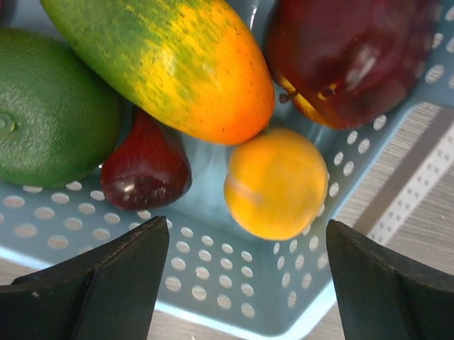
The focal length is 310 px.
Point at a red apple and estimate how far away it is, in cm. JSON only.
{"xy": [347, 59], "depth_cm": 11.9}
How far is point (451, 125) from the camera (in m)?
0.12
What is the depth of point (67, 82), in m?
0.14
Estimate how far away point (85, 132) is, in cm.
14.6
